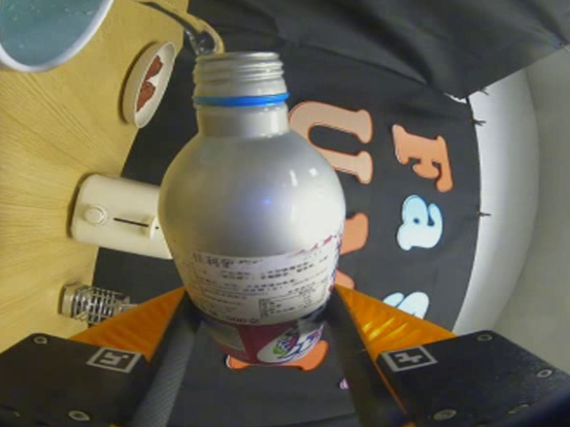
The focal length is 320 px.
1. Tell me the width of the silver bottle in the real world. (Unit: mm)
A gripper closing on the silver bottle needs an opening of about 61 millimeters.
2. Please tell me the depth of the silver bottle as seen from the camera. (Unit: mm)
The picture puts the silver bottle at a depth of 89 millimeters.
